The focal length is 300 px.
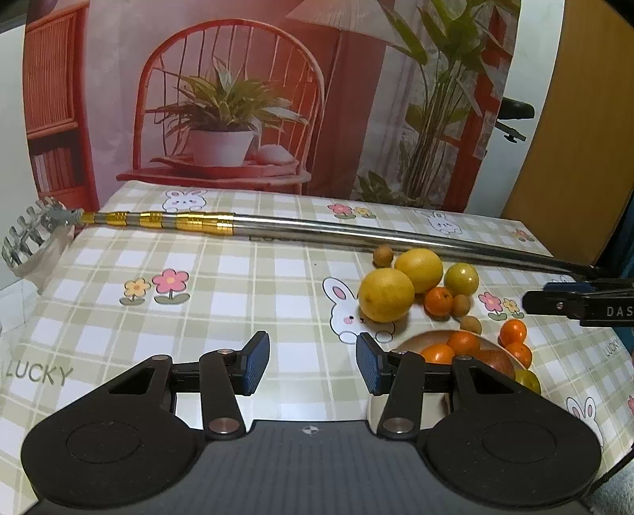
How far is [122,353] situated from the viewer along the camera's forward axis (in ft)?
0.708

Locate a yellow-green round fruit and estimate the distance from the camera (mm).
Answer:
[461,279], 319 mm

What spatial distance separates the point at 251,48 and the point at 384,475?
2.004ft

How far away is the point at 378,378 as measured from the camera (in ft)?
0.313

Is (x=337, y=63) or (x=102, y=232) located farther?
(x=337, y=63)

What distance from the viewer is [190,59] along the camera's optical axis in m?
0.421

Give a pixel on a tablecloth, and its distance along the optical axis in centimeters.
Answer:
[222, 293], 29.8 centimeters

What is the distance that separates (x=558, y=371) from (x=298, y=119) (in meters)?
0.639

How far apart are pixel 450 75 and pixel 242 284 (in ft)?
2.086

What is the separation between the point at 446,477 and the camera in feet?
0.136

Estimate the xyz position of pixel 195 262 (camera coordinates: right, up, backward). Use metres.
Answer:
(-0.137, 0.003, -0.325)

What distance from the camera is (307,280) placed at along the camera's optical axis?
0.336 metres

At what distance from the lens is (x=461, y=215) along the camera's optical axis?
56.8 cm

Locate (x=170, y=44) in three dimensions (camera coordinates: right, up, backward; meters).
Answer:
(-0.265, 0.406, -0.384)

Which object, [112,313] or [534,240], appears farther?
[534,240]

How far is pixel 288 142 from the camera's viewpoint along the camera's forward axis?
59.6 centimetres

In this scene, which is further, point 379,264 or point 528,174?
point 528,174

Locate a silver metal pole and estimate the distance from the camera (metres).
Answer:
(357, 234), 0.384 metres

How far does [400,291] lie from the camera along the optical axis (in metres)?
0.279

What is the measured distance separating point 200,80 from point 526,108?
942 millimetres
